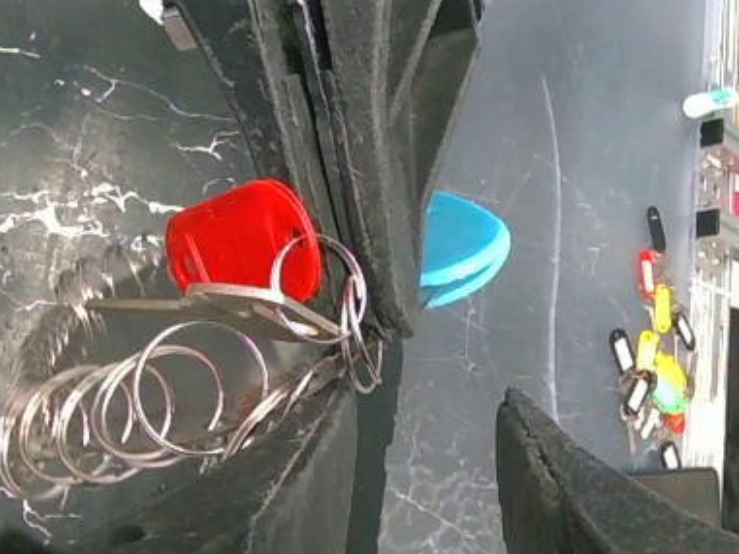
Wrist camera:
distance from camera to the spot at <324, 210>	13.1 cm
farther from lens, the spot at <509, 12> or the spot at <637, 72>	the spot at <637, 72>
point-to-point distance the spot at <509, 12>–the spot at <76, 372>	45.8 cm
